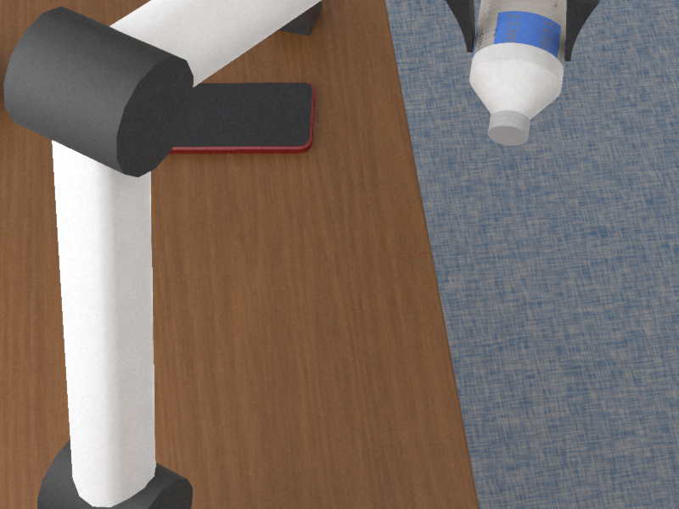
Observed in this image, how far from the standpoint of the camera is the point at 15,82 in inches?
36.90

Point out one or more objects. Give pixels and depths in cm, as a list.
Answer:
- phone [249, 119]: 155.5 cm

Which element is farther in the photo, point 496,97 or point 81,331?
point 496,97

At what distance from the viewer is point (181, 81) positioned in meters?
0.948

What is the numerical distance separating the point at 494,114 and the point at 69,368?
474 millimetres

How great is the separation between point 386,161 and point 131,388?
1.671 feet

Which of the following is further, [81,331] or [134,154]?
[81,331]

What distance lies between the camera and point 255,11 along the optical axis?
1.000 metres

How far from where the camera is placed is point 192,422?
54.31 inches

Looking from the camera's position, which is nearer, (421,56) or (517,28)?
(517,28)

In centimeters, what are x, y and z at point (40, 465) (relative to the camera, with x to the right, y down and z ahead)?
(-21.2, 14.9, 136.2)

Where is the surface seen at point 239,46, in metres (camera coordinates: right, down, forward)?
(-0.052, -0.108, 0.999)

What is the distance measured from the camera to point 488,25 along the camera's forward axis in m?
1.442

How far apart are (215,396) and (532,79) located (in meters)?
0.329

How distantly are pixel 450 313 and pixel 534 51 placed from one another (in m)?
0.977

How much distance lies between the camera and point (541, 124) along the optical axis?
2.565 metres

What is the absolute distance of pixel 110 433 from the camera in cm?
108.5

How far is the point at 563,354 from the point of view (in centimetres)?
232.5
